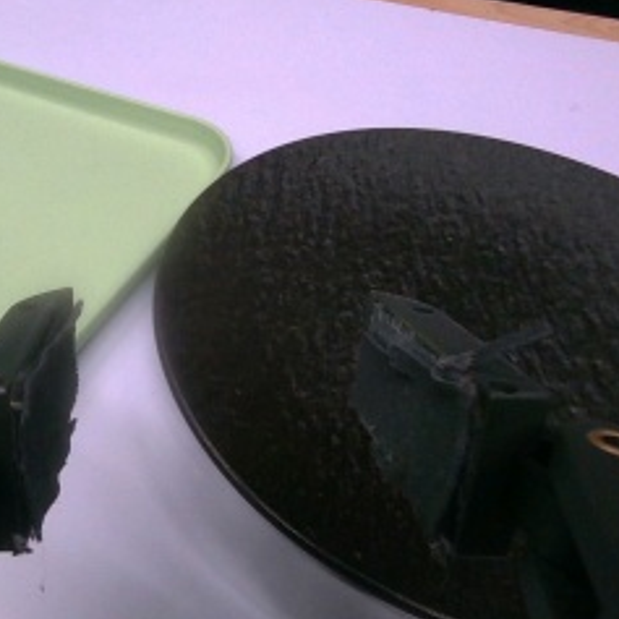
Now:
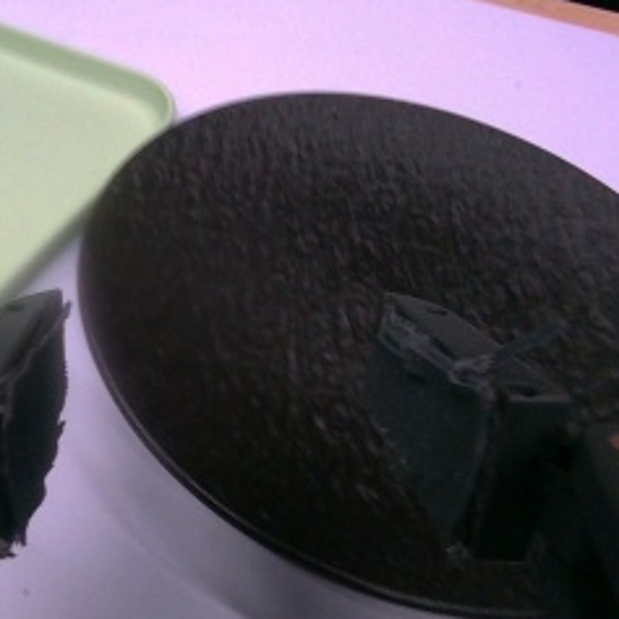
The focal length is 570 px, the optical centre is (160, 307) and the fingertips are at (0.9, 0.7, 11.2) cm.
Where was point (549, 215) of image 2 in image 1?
out of view
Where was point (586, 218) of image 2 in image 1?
out of view
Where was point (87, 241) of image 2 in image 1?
[159, 284]
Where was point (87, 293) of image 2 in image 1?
[162, 335]
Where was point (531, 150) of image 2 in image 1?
[597, 175]
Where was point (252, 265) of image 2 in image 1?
[319, 302]
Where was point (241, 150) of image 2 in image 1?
[301, 189]
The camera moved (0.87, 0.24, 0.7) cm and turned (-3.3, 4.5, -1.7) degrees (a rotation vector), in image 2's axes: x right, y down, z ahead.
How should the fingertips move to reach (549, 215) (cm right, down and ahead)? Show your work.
Same point in image 1: out of view, so can't triangulate
Depth ≈ 20.8 cm
Right of the camera = (x - centre x) * depth / focal length = (549 - 160) * 20.8 / 570 = 14.2 cm
Down from the camera = (y - centre y) * depth / focal length = (215 - 307) * 20.8 / 570 = -3.4 cm
Offset = (right, down, depth) - fingertips = (14.2, -3.4, 20.8) - (0.9, 0.7, 11.2) = (13.3, -4.1, 9.6) cm
Between the fingers? no
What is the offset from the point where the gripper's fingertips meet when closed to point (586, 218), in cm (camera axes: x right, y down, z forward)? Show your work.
Same point in image 1: out of view, so can't triangulate
Depth ≈ 20.7 cm
Right of the camera = (x - centre x) * depth / focal length = (586 - 160) * 20.7 / 570 = 15.5 cm
Down from the camera = (y - centre y) * depth / focal length = (218 - 307) * 20.7 / 570 = -3.2 cm
Offset = (right, down, depth) - fingertips = (15.5, -3.2, 20.7) - (0.9, 0.7, 11.2) = (14.6, -3.9, 9.5) cm
Between the fingers? no
